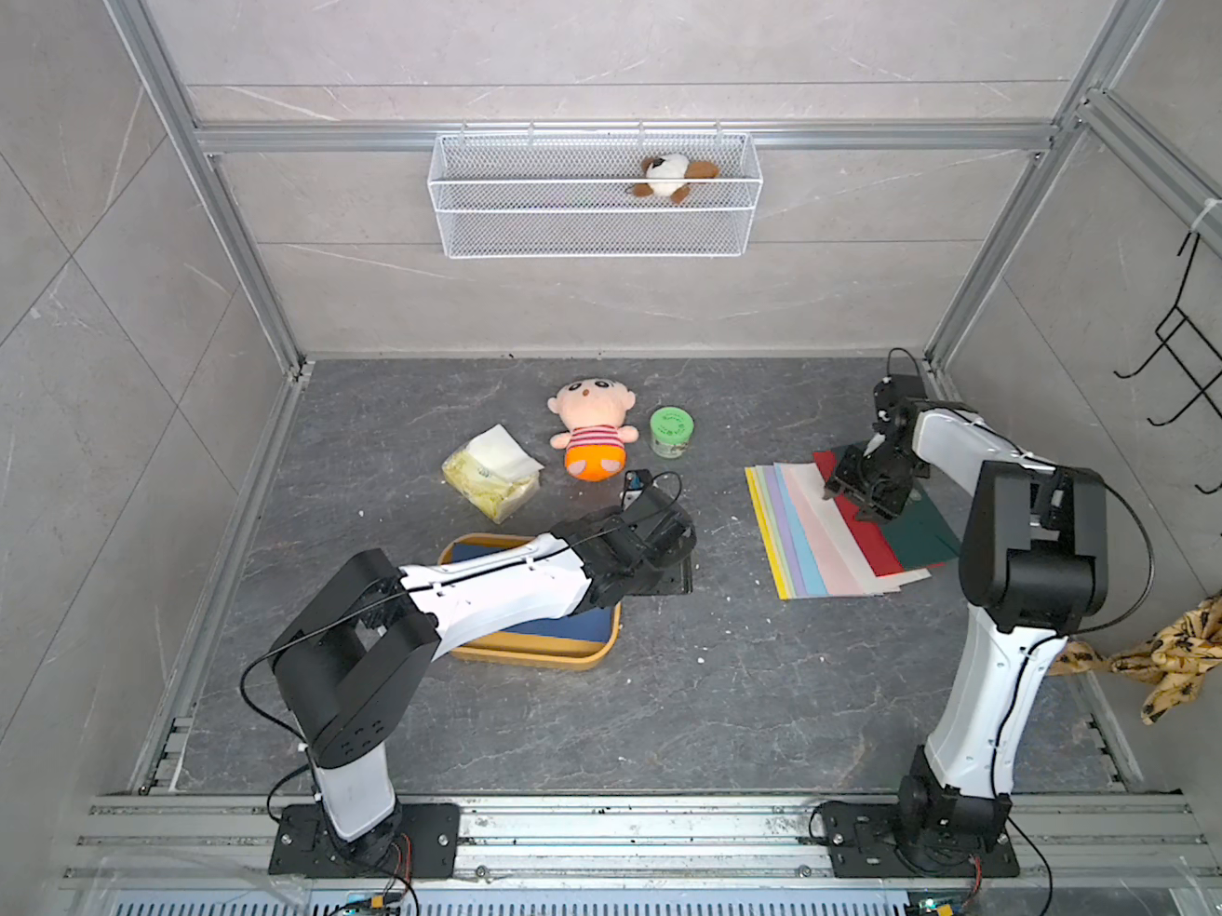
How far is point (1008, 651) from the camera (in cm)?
58.3
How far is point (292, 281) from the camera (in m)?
1.144
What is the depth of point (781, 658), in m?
0.883
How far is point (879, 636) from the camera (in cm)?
90.5
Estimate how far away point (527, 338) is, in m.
1.238
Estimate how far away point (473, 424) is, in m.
1.136
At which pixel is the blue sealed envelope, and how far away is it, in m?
(594, 624), 0.872 m
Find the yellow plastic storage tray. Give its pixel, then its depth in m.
(561, 642), 0.865 m
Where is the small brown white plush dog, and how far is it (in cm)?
(657, 167), 89.3 cm
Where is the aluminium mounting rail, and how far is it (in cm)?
(1151, 839), 76.1 cm
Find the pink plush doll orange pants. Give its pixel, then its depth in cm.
(594, 408), 105.0 cm
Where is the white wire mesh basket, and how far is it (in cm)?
(642, 194), 90.2 cm
